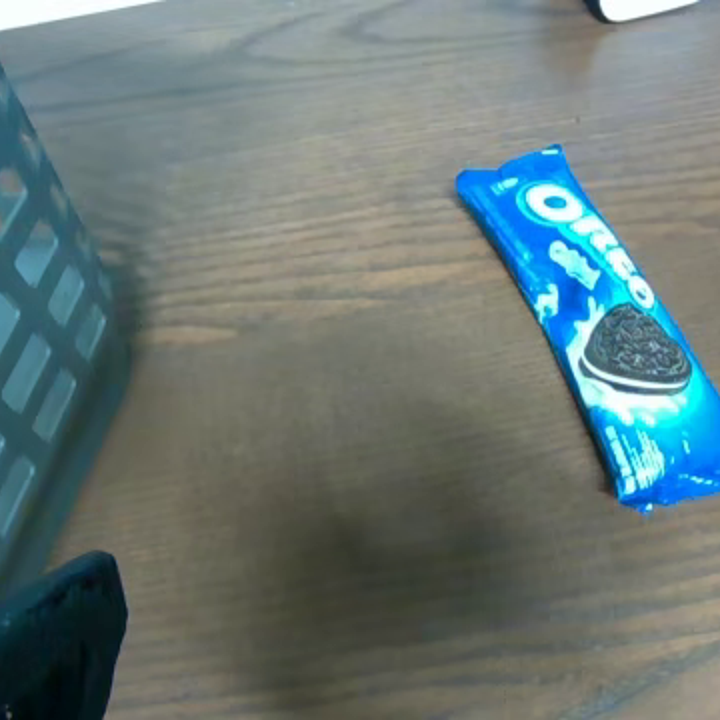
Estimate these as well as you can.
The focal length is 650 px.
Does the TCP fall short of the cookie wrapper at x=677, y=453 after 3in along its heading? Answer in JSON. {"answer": true}
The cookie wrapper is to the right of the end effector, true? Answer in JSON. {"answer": true}
